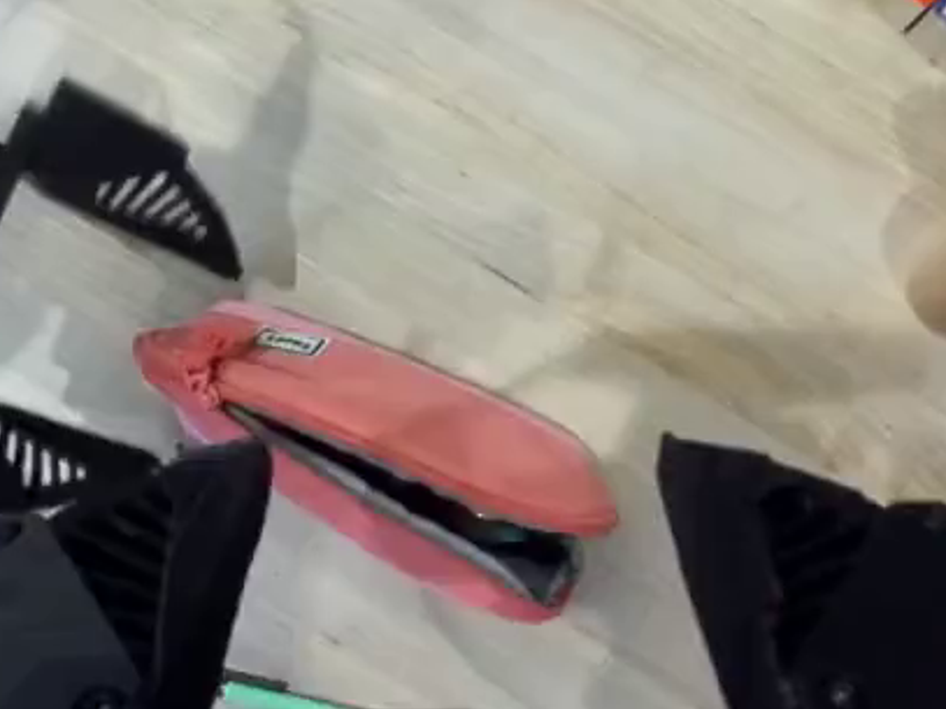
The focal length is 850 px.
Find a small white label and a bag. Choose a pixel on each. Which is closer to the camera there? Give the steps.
Small white label: pixel (296, 342), depth ~ 40.3 cm
Bag: pixel (440, 473), depth ~ 35.3 cm
Compare the depths: 35.3 < 40.3
Closer: bag
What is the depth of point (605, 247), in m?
0.429
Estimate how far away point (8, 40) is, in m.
0.463
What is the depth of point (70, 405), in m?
0.465
